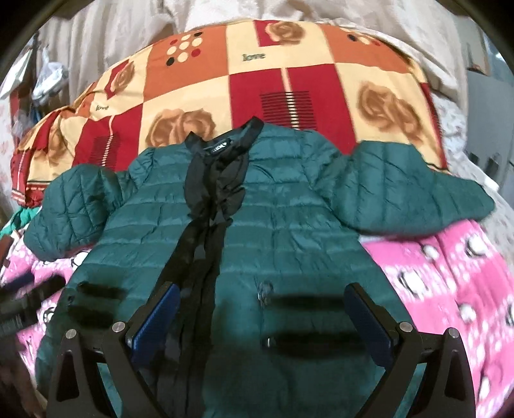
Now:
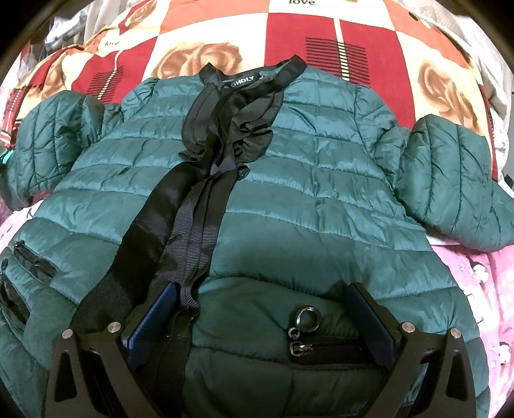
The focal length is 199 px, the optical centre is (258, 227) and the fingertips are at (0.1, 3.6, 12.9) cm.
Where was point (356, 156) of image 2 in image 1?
[302, 193]
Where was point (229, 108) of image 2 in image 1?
[213, 173]
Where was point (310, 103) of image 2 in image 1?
[268, 158]
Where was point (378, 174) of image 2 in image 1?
[319, 202]
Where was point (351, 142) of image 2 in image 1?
[299, 182]
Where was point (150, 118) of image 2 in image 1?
[158, 185]
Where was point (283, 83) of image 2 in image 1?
[247, 144]
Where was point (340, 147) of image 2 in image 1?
[291, 189]
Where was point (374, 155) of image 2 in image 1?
[316, 188]
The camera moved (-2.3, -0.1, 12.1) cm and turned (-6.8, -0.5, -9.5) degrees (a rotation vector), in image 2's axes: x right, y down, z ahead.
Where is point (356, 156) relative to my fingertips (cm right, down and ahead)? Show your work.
In image 1: (302, 193)
Lens distortion: too large to triangulate
Estimated depth ≈ 20.1 cm
Right of the camera ≈ 11.4 cm
Down from the camera ≈ -8.4 cm
From the fingertips = (right, down, depth) − fingertips = (11.4, -8.4, 20.1) − (0.1, 3.6, 12.9) = (11.3, -12.0, 7.2) cm
Between the fingers? no
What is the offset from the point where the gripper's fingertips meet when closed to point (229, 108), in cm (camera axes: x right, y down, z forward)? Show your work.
In image 1: (213, 173)
Lens distortion: too large to triangulate
Estimated depth ≈ 22.1 cm
Right of the camera ≈ -3.7 cm
Down from the camera ≈ -15.4 cm
From the fingertips = (right, down, depth) − fingertips = (-3.7, -15.4, 22.1) − (0.1, 3.6, 12.9) = (-3.8, -19.0, 9.2) cm
Between the fingers? no
